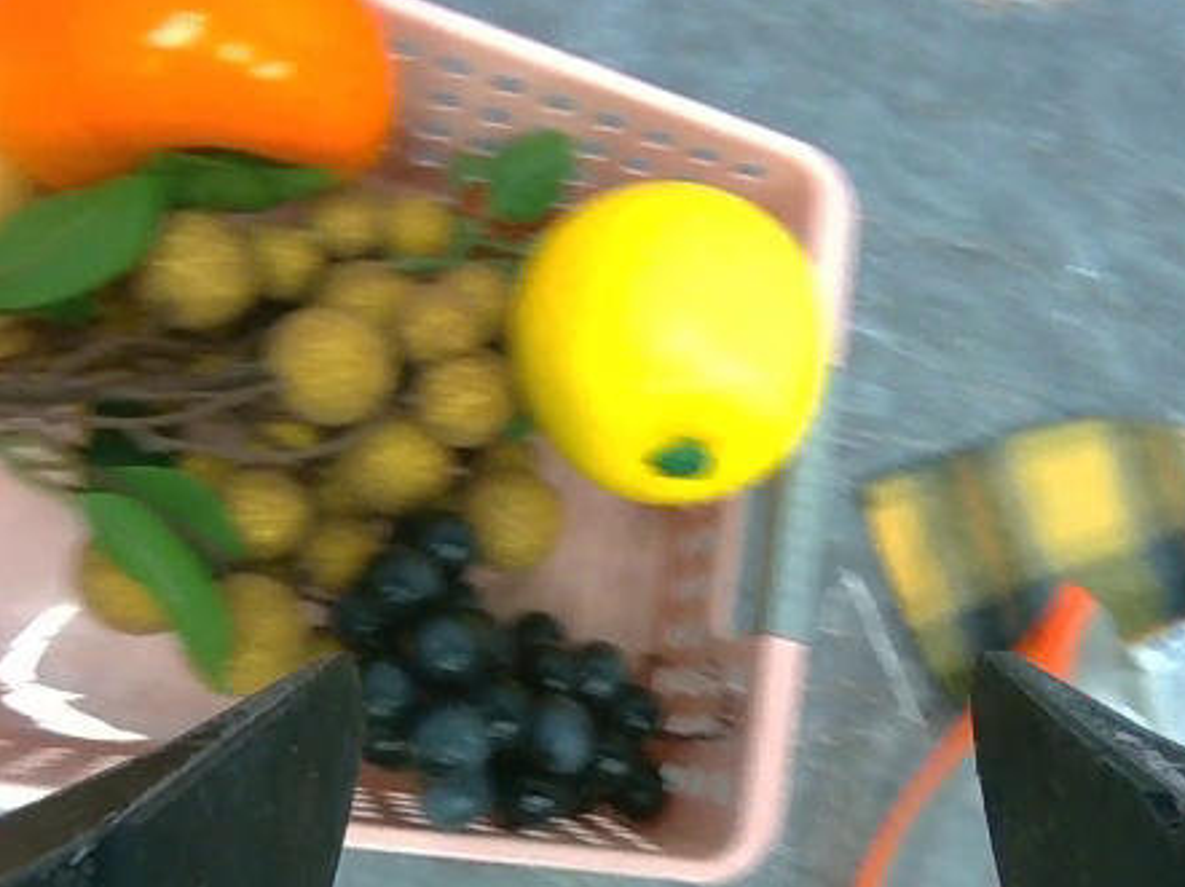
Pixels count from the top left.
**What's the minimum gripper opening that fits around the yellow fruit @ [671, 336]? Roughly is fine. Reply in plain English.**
Approximately 78 mm.

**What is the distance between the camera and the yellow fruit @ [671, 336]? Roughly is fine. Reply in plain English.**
Roughly 237 mm.

